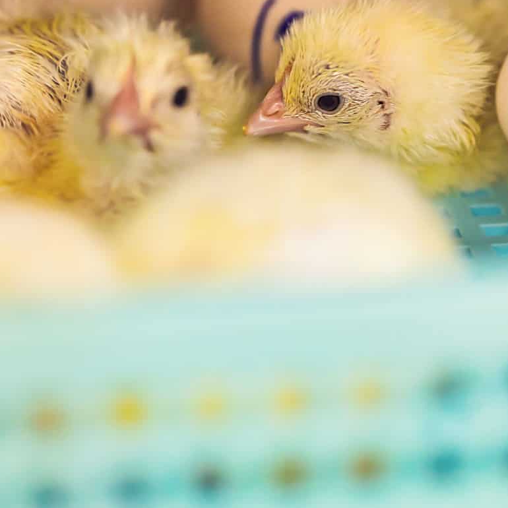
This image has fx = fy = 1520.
<question>distance from the yellow chick at x=50, y=112 to the white egg at x=287, y=221 (metres)? Reply in plain English.</question>
<answer>About 0.083 m, straight-line.</answer>
<question>Estimate the distance between the camera and the white egg at x=287, y=221. (Unit: metres) Reply in plain English.</question>
<answer>Estimated at 0.237 m.</answer>
<question>What is the true 3D distance from the spot at pixel x=18, y=247 to the spot at pixel x=323, y=242 (metres)? Reply in plain English.</question>
<answer>Somewhere around 0.047 m.</answer>
